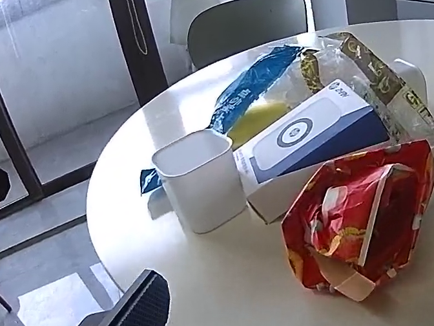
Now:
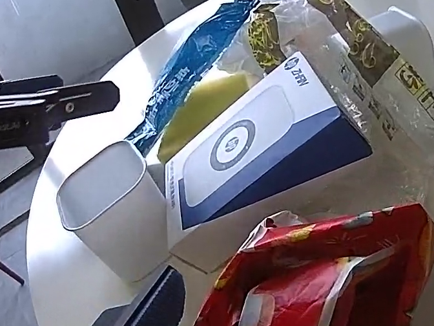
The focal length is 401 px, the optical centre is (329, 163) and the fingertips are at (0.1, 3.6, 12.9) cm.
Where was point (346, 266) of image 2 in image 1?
[388, 166]
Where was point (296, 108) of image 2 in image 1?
[342, 108]
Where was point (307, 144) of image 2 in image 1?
[349, 127]
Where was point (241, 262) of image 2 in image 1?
[320, 174]
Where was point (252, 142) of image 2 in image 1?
[310, 130]
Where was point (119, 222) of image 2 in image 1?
[208, 176]
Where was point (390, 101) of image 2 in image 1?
[397, 115]
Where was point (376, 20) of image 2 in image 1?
[388, 64]
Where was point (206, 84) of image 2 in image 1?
[258, 105]
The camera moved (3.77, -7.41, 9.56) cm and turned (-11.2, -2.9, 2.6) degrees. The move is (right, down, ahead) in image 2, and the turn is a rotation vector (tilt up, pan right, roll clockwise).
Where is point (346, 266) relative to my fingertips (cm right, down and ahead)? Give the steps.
Same point in image 1: (388, 166)
Lens distortion: small
Corrected for the turn = (388, 166) rotated by (11.2, 2.9, -2.6) degrees = (409, 83)
Parallax in y = 83 − 266 = -183 px
Pixels from centre = 83 − 163 = -80 px
Depth = (focal length × move down − pixels from centre × move ahead) ÷ parallax = (401 × (-7.41) − (-80) × 9.56) ÷ (-183) = (-2971.41 − (-764.8)) ÷ (-183) = -2206.61 ÷ (-183) = 12.1 cm
Right of the camera = (x − centre x) × depth ÷ focal length = (346 − 329) × 12.1 ÷ 401 = 0.5 cm
Down from the camera = (y − centre y) × depth ÷ focal length = (266 − 163) × 12.1 ÷ 401 = 3.1 cm
From the fingertips = (right, down, depth) − fingertips = (0.5, 3.1, 12.1) − (0.1, 3.6, 12.9) = (0.4, -0.5, -0.8) cm
Between the fingers? yes
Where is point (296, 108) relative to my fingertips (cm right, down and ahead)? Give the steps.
Same point in image 1: (342, 108)
Lens distortion: small
Corrected for the turn = (342, 108) rotated by (11.2, 2.9, -2.6) degrees = (359, 24)
Parallax in y = 24 − 108 = -84 px
Pixels from centre = 24 − 163 = -139 px
Depth = (focal length × move down − pixels from centre × move ahead) ÷ parallax = (401 × (-7.41) − (-139) × 9.56) ÷ (-84) = (-2971.41 − (-1328.84)) ÷ (-84) = -1642.57 ÷ (-84) = 19.6 cm
Right of the camera = (x − centre x) × depth ÷ focal length = (296 − 329) × 19.6 ÷ 401 = -1.6 cm
Down from the camera = (y − centre y) × depth ÷ focal length = (108 − 163) × 19.6 ÷ 401 = -2.7 cm
From the fingertips = (right, down, depth) − fingertips = (-1.6, -2.7, 19.6) − (0.1, 3.6, 12.9) = (-1.7, -6.3, 6.7) cm
Between the fingers? no
